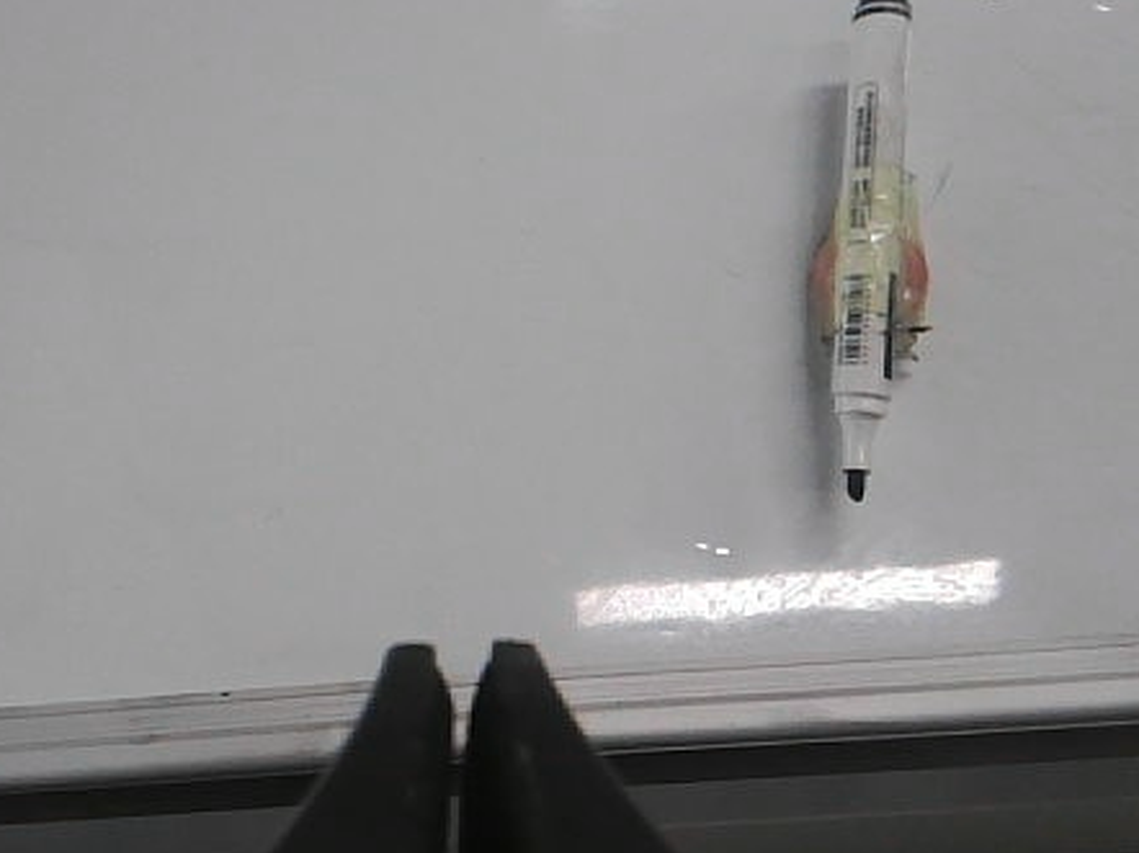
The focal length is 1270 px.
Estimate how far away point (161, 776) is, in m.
0.315
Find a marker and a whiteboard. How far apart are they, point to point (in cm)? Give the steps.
Marker: at (867, 269), depth ≈ 32.7 cm
Whiteboard: at (204, 269), depth ≈ 35.4 cm
Difference across the image ≈ 17.6 cm
Depth difference = 35.4 − 32.7 = 2.7 cm
Distance = √(difference across the image² + depth difference²) = √(17.6² + 2.7²) = 17.8 cm
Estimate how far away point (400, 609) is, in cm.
32.8
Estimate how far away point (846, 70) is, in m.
0.366
